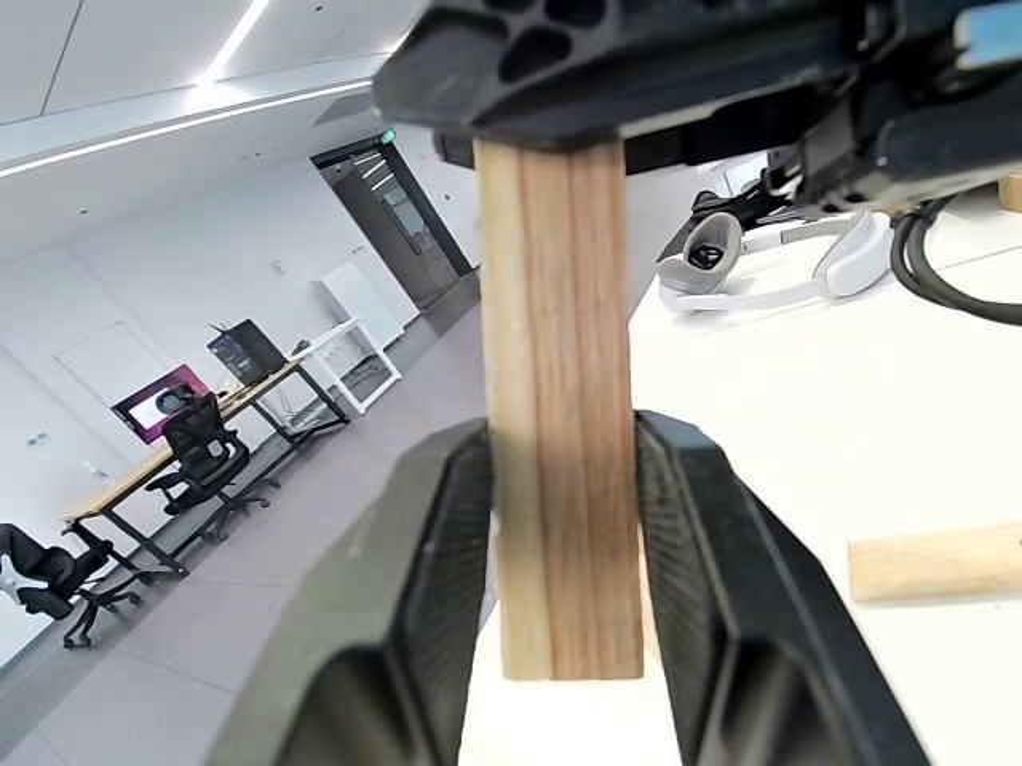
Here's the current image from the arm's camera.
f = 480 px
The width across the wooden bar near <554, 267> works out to 2.7 cm.
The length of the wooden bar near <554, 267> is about 10.1 cm.
